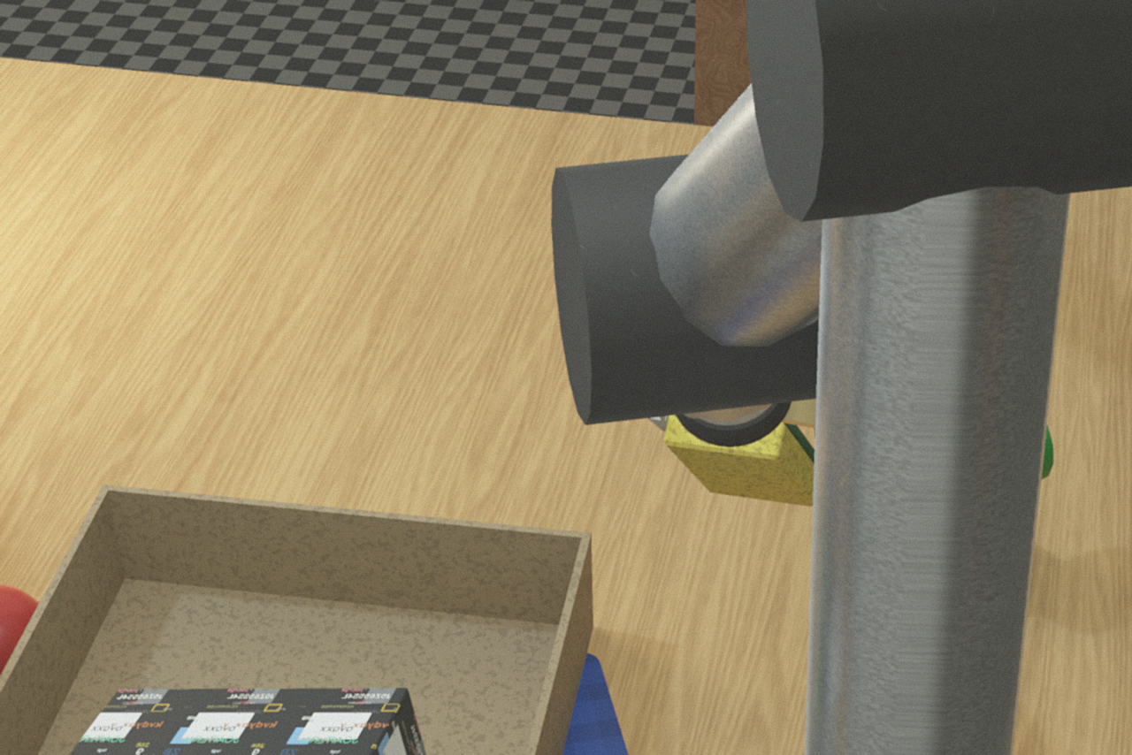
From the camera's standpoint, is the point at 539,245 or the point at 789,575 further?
the point at 539,245

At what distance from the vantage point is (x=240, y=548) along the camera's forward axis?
133.7 cm

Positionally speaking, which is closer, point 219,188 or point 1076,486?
point 1076,486

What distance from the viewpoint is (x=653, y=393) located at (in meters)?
0.889

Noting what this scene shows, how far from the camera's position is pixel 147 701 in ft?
3.617

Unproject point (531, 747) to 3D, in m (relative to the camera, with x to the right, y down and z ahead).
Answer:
(-0.018, 0.194, 1.151)

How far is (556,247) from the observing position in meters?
0.946

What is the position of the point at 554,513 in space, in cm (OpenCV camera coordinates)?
(-0.7, 8.7, 141.5)

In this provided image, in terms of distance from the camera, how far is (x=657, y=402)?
35.18 inches

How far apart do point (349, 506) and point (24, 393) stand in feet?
0.882

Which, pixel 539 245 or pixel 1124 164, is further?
pixel 539 245

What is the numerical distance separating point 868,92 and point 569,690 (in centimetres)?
65.3

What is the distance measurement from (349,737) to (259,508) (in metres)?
0.303

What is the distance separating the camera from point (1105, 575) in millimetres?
1356

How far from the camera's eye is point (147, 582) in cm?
136.7

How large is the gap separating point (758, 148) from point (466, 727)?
579 millimetres

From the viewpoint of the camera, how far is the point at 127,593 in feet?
4.460
